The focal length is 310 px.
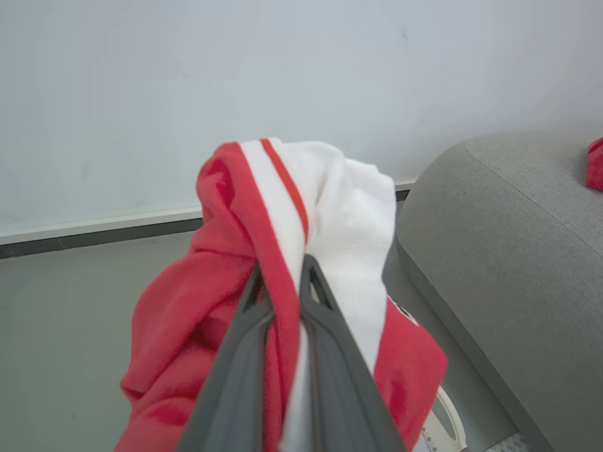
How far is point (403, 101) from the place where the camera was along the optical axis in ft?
2.40

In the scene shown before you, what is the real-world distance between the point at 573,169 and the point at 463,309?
0.27 meters

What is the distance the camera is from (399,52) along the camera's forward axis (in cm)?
65.0

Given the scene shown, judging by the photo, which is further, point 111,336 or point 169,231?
point 169,231

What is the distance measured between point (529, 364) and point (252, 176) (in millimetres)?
524

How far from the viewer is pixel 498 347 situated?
484 mm

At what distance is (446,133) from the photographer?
0.85 m

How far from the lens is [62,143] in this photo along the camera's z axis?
0.53 m

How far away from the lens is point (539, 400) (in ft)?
1.42

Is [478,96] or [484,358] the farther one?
[478,96]

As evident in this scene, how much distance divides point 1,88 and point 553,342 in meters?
0.88

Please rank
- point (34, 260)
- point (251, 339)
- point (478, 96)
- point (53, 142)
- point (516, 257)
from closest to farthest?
point (251, 339)
point (516, 257)
point (53, 142)
point (34, 260)
point (478, 96)

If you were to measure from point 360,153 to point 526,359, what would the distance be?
54.1cm

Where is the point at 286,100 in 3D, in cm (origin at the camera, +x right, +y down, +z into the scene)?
(-2.9, -25.3, 63.1)

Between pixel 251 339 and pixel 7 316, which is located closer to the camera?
pixel 251 339

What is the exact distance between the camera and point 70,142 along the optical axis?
530 millimetres

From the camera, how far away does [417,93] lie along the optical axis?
0.73 metres

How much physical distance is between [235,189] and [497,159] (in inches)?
21.00

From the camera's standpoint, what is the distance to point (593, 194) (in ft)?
1.42

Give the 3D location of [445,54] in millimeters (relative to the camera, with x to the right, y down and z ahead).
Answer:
(312, -371, 690)

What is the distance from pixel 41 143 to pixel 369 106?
2.152ft

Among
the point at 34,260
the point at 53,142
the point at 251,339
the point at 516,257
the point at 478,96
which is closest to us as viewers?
the point at 251,339

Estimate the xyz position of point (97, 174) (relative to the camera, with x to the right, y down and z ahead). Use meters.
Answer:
(-0.405, -0.103, 0.586)
